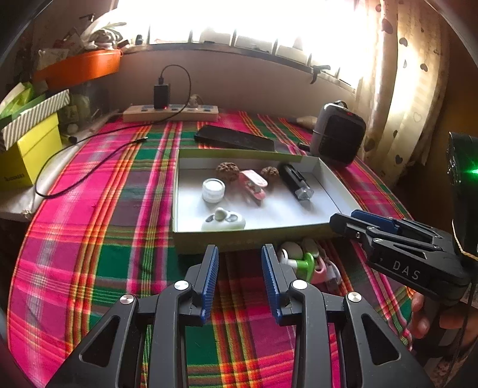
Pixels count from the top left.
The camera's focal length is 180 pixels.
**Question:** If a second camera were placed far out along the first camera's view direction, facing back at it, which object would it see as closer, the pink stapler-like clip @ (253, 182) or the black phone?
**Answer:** The black phone.

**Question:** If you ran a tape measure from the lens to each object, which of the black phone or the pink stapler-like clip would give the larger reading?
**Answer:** The black phone.

